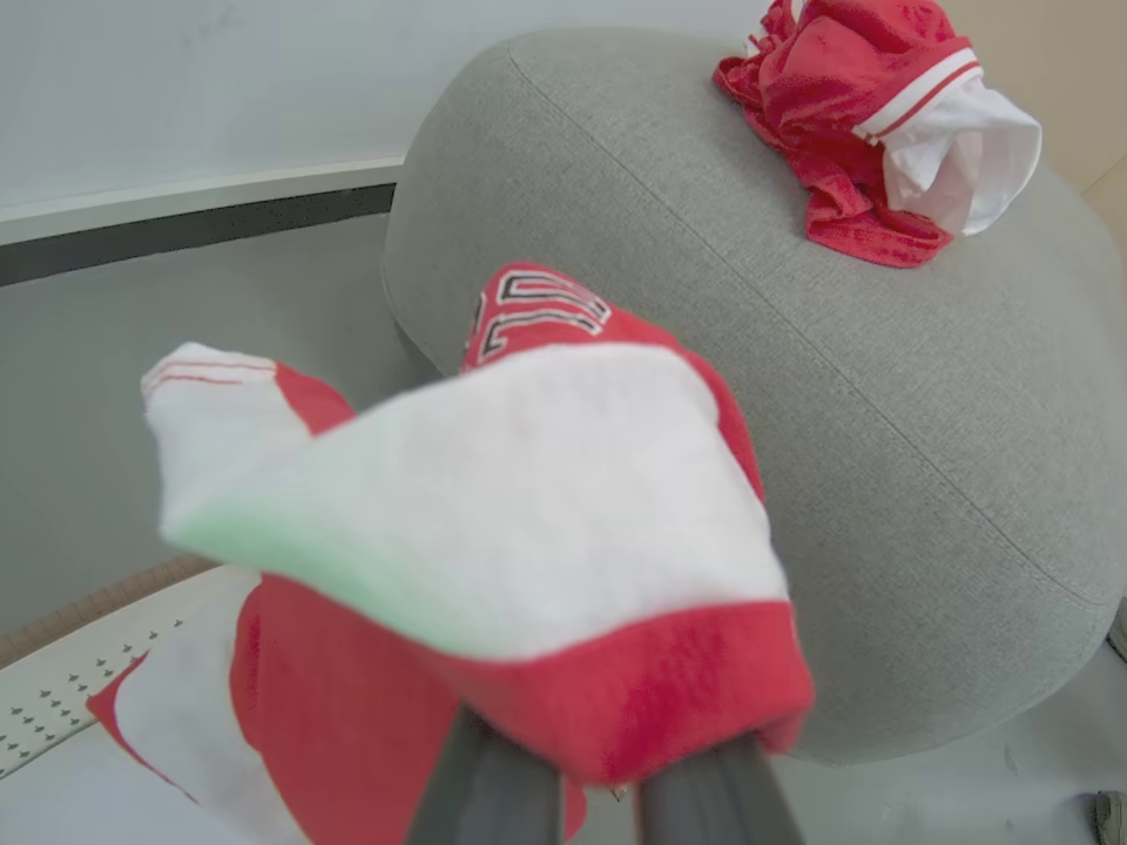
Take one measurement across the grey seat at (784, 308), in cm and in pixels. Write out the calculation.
Physical size ≈ 50.3 cm
Edge pixels: (526, 35), (1099, 642)
Apparent size = sqrt((1099 - 526)^2 + (642 - 35)^2) = 835 px
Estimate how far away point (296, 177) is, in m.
0.581
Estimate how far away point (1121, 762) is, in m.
0.719
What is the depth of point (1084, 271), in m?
0.503
